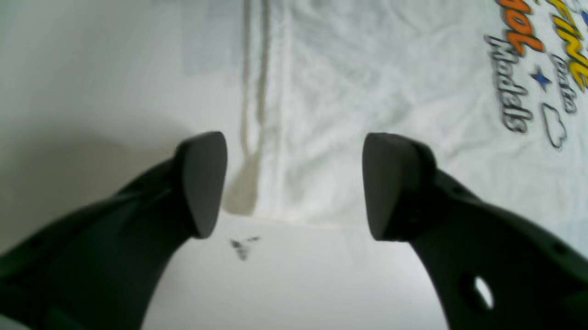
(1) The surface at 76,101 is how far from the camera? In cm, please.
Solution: roughly 10.4cm
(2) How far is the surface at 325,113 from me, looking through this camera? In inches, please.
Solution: roughly 4.9in
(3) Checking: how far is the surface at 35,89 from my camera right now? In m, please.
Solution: roughly 0.102m
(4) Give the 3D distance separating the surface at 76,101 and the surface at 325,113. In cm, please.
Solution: roughly 11.0cm
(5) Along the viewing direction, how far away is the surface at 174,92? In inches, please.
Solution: roughly 4.4in
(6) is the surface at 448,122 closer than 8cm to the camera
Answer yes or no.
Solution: no
